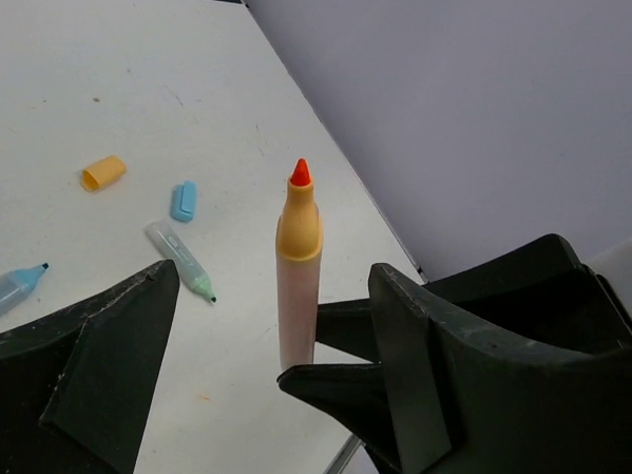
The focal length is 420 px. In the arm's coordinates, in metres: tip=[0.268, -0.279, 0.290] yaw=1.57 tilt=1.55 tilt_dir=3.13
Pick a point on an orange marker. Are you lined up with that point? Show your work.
Orange marker: pixel (300, 223)
Spot straight below the gripper: (64, 412)
Gap right in the picture ~ -0.014 m (measured in the arm's xy plane; from this camera angle, the point appears right of the landing spot)
Gap up in the picture ~ -0.005 m (measured in the arm's xy plane; from this camera angle, the point appears above the landing spot)
Picture right, in the arm's axes = (cos(yaw), sin(yaw)) = (cos(1.57), sin(1.57)) = (0.001, 1.000)
Picture up, in the arm's axes = (-sin(yaw), cos(yaw)) = (-1.000, 0.001)
Move = gap right * picture right + gap up * picture up = -0.014 * (0.001, 1.000) + (-0.005) * (-1.000, 0.001) = (0.005, -0.014) m
Target = tip + move = (0.268, -0.279) + (0.005, -0.014) = (0.273, -0.293) m
Length of the move = sqrt(0.005**2 + (-0.014)**2) = 0.015 m
Lined up (within 0.02 m)? 0.015 < 0.02, so yes
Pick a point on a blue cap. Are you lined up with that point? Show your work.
Blue cap: pixel (183, 209)
Spot straight below the gripper: (64, 412)
Gap right in the picture ~ 0.050 m
Gap up in the picture ~ 0.212 m
Picture right, in the arm's axes = (cos(yaw), sin(yaw)) = (cos(1.57), sin(1.57)) = (0.001, 1.000)
Picture up, in the arm's axes = (-sin(yaw), cos(yaw)) = (-1.000, 0.001)
Move = gap right * picture right + gap up * picture up = 0.050 * (0.001, 1.000) + 0.212 * (-1.000, 0.001) = (-0.212, 0.050) m
Target = tip + move = (0.268, -0.279) + (-0.212, 0.050) = (0.056, -0.229) m
Length of the move = sqrt((-0.212)**2 + 0.050**2) = 0.218 m
Lined up (within 0.02 m)? 0.218 >= 0.02, so no
